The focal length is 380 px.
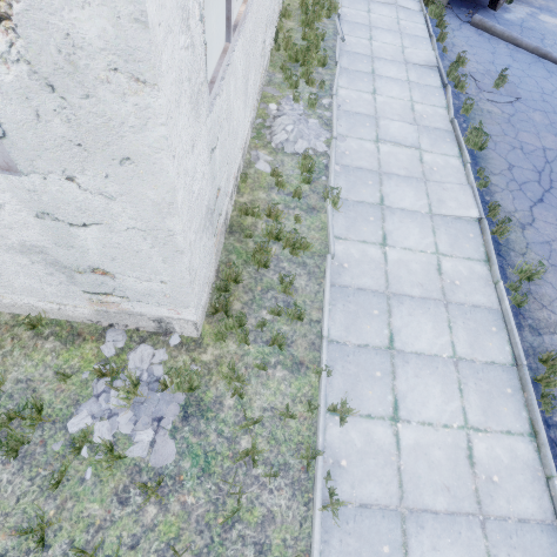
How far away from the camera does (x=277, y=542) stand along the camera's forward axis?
167 inches

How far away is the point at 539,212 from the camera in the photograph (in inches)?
299

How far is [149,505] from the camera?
4.32 metres

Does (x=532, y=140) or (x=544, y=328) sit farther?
(x=532, y=140)

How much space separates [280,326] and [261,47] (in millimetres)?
5520

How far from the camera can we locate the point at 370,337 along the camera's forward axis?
5642 millimetres

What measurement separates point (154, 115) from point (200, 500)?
4.01 meters

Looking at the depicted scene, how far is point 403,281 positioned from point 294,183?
280cm

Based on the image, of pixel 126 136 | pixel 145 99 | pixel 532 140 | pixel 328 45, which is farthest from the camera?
pixel 328 45

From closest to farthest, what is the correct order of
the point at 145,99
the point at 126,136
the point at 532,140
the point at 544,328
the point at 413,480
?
1. the point at 145,99
2. the point at 126,136
3. the point at 413,480
4. the point at 544,328
5. the point at 532,140

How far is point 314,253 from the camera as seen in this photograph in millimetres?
6391

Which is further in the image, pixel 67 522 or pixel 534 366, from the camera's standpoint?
pixel 534 366

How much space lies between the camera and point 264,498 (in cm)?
444

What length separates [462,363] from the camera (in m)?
5.56

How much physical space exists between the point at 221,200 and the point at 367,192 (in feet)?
10.9

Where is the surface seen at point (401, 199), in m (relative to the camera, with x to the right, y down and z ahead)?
(2.49, -1.61, 7.35)

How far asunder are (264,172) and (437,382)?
484 centimetres

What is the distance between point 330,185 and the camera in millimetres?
7140

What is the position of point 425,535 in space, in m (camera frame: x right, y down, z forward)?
(1.72, 2.96, 4.37)

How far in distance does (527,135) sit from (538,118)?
118 centimetres

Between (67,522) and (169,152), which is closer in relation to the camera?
(169,152)

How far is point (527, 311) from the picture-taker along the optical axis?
618cm

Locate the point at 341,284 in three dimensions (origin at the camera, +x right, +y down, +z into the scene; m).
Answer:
(1.04, 0.09, 6.10)
